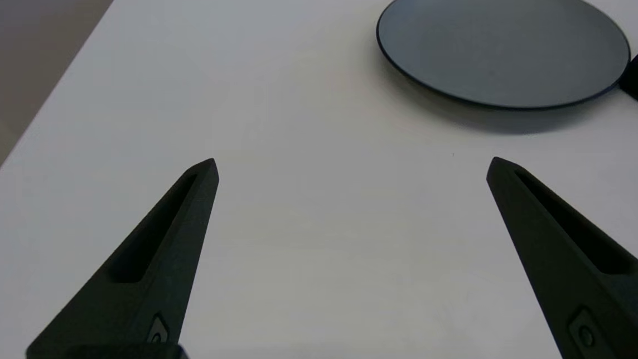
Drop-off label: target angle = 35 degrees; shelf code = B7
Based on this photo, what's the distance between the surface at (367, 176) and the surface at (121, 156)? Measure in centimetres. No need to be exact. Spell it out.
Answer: Twenty-one centimetres
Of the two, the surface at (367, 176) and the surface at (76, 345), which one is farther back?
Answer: The surface at (367, 176)
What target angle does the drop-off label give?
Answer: The label gives a target angle of 35 degrees.
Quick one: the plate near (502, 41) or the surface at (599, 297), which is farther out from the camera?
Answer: The plate near (502, 41)
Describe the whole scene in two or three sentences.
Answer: A smooth white surface fills most of the view, with a flat, round grey object with a dark rim near the top right. Two dark gripper fingers reach in from the lower left and lower right corners, with nothing held between them. A small black item is partly visible at the right edge.
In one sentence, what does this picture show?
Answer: It shows an open, dark two-fingered gripper over a white surface, with a round grey plate-like object towards the top right.
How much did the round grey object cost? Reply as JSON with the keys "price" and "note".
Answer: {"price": null, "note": "The price can't be told from the photo."}
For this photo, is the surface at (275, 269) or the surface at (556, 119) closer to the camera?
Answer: The surface at (275, 269)
